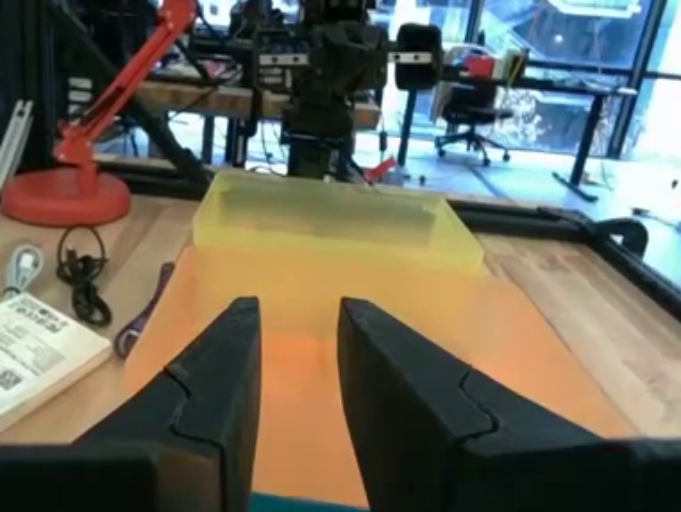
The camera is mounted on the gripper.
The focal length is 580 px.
1. The spot at 651,113 is less than 700 centimetres from camera, true? (yes/no)
yes
2. What's the z-distance of the spot at 403,63 from the camera?
58 centimetres
3. What's the depth of the spot at 476,323 in this frame?
55 centimetres
4. Does the spot at 390,40 appear deeper in the image than the spot at 567,119? (yes/no)
no
5. Can you tell how far the spot at 662,49 is from the camera?
433 centimetres
6. Depth to the spot at 637,81, please.
438 centimetres
